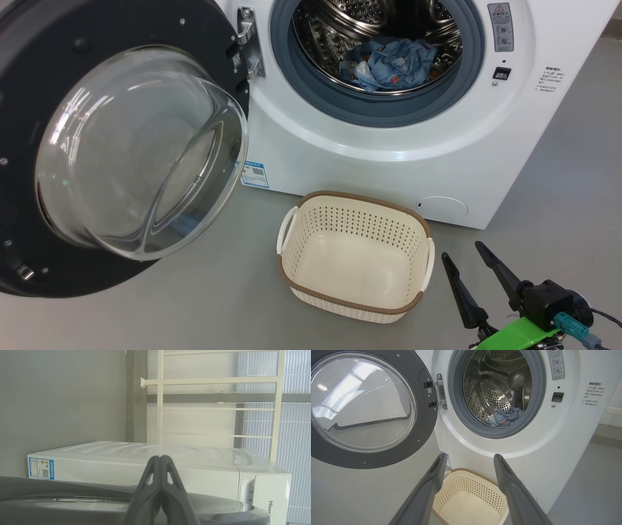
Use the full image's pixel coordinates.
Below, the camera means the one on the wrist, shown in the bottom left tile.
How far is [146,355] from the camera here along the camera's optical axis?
1.179 meters

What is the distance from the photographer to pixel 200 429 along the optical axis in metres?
1.180

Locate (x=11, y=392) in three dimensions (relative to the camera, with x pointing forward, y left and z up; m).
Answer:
(0.552, 0.437, 0.137)

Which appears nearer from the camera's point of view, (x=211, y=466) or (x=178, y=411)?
(x=211, y=466)

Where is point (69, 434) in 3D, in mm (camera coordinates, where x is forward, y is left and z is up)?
(763, 355, 9)

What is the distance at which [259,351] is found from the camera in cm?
95.0

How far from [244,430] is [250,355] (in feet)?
1.446

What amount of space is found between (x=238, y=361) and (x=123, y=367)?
27.07 inches

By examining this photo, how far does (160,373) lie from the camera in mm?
1129

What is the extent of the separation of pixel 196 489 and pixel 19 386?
617 mm

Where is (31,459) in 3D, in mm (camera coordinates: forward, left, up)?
(621, 411, -75)

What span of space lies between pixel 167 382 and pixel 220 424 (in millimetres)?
432

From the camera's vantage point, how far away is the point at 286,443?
1089 millimetres

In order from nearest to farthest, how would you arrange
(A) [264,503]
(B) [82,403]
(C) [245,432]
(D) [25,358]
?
1. (A) [264,503]
2. (D) [25,358]
3. (B) [82,403]
4. (C) [245,432]

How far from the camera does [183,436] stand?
1223 mm

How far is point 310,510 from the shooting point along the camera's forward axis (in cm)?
111.6

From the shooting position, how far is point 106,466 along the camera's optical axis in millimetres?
524

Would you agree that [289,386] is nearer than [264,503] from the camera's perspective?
No

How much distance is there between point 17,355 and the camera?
0.554 m

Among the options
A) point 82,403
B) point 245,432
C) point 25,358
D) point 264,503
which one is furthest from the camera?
point 245,432

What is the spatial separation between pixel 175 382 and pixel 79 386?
54.8 centimetres

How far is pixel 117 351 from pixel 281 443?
115.7 cm

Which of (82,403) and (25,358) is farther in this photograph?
(82,403)
